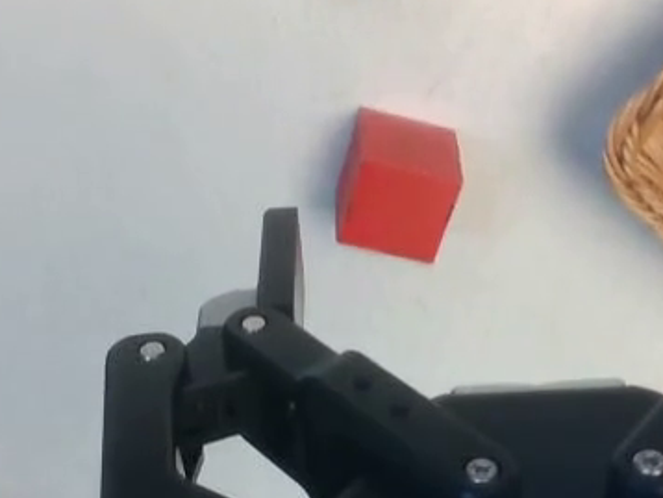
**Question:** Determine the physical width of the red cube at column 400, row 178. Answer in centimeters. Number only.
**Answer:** 5.4

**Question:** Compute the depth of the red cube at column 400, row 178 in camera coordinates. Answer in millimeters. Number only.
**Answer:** 517

